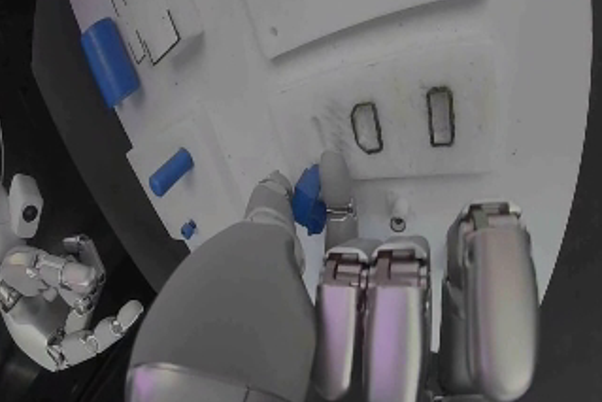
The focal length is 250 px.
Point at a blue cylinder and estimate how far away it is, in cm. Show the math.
Position in the image: (180, 161)
Edges: (152, 189), (190, 154)
Span in the image = sqrt((190 - 152)^2 + (189 - 154)^2) = 52 px
True span ≈ 3.7 cm
Depth = focal length * true span / span in the image = 250 * 3.7 / 52 = 17.8 cm
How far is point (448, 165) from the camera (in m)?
0.112
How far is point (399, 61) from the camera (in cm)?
9.8
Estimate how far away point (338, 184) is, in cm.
12.5
